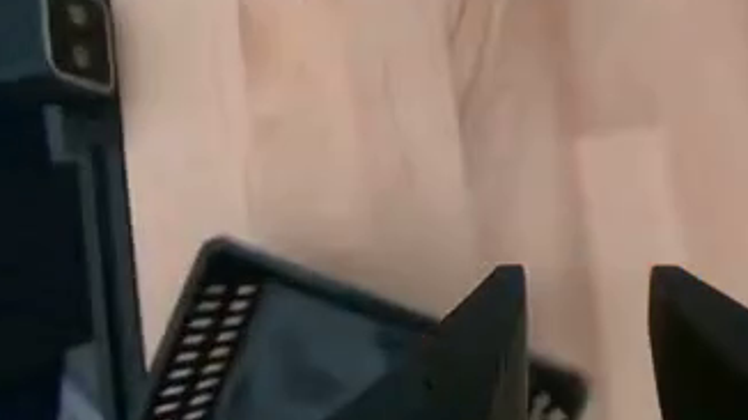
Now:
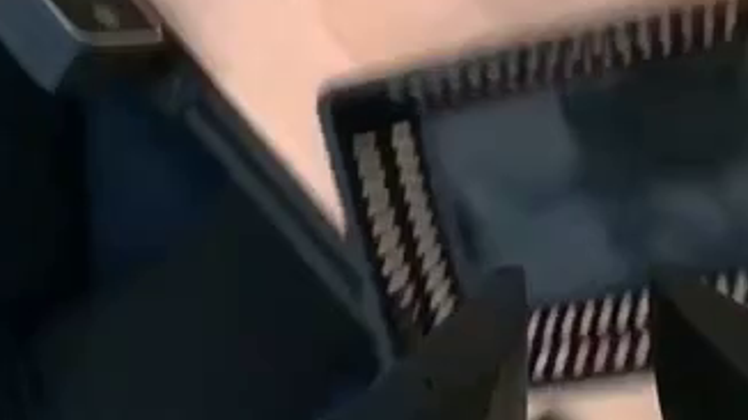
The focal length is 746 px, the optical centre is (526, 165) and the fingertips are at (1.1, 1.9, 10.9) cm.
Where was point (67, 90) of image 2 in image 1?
[3, 89]
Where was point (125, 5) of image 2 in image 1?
[99, 53]
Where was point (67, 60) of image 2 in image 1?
[25, 73]
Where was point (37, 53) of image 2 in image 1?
[3, 50]
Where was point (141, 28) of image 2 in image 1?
[100, 81]
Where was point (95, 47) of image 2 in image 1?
[56, 76]
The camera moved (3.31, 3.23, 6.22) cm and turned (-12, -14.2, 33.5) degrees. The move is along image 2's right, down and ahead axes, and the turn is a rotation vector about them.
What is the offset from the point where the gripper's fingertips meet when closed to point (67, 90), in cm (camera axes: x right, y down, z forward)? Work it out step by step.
Match in image 1: (3, 89)
Lens distortion: small
Corrected for the turn = (3, 89) rotated by (12, 14.2, -33.5) degrees = (230, 175)
Parallax in x = 230 − 67 = 163 px
Pixels from centre = 230 − 526 = -296 px
Depth = (focal length × move right − pixels from centre × move ahead) ÷ parallax = (746 × 3.31 − (-296) × 6.22) ÷ 163 = (2469.26 − (-1841.12)) ÷ 163 = 4310.38 ÷ 163 = 26.4 cm
Right of the camera ≈ -16.4 cm
Down from the camera ≈ -2.7 cm
Offset = (right, down, depth) − fingertips = (-16.4, -2.7, 26.4) − (1.1, 1.9, 10.9) = (-17.5, -4.6, 15.5) cm
Between the fingers? no
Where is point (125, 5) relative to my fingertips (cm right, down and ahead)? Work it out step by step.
Match in image 1: (99, 53)
Lens distortion: small
Corrected for the turn = (99, 53) rotated by (12, 14.2, -33.5) degrees = (270, 104)
Parallax in x = 270 − 125 = 145 px
Pixels from centre = 270 − 526 = -256 px
Depth = (focal length × move right − pixels from centre × move ahead) ÷ parallax = (746 × 3.31 − (-256) × 6.22) ÷ 145 = (2469.26 − (-1592.32)) ÷ 145 = 4061.58 ÷ 145 = 28.0 cm
Right of the camera ≈ -15.2 cm
Down from the camera ≈ -6.1 cm
Offset = (right, down, depth) − fingertips = (-15.2, -6.1, 28.0) − (1.1, 1.9, 10.9) = (-16.3, -8.0, 17.1) cm
Between the fingers? no
